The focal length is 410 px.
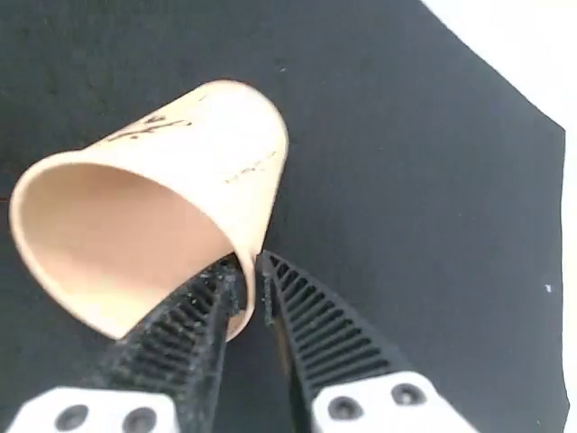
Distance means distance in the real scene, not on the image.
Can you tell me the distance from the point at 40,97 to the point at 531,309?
40.3 cm

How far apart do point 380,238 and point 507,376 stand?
0.559ft

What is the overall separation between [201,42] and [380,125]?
139 mm

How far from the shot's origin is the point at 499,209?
0.36m

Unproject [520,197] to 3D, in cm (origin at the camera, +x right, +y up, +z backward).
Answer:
(22.3, 1.3, -38.6)

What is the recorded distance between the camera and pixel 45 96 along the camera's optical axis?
18.5 cm

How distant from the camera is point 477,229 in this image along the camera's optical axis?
13.45 inches

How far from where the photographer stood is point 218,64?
9.28 inches

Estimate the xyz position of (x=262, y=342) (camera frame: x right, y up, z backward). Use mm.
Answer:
(-11, -71, -219)

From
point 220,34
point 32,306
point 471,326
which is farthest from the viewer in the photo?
point 471,326

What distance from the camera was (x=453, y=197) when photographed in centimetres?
33.2

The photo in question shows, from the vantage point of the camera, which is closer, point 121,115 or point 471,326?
point 121,115

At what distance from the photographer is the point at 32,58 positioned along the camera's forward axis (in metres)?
0.18

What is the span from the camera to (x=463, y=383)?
30.4 cm

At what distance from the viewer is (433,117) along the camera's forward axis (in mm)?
334

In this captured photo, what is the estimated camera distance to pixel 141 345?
0.09 metres

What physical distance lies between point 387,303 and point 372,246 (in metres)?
0.04

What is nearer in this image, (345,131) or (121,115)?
(121,115)

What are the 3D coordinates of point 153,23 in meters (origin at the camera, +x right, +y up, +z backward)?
(-0.069, 0.099, -0.218)

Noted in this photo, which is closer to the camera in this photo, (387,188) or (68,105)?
(68,105)

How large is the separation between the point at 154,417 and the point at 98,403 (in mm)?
11

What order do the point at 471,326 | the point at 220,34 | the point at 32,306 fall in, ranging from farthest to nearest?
the point at 471,326 > the point at 220,34 > the point at 32,306

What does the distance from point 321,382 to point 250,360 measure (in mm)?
138
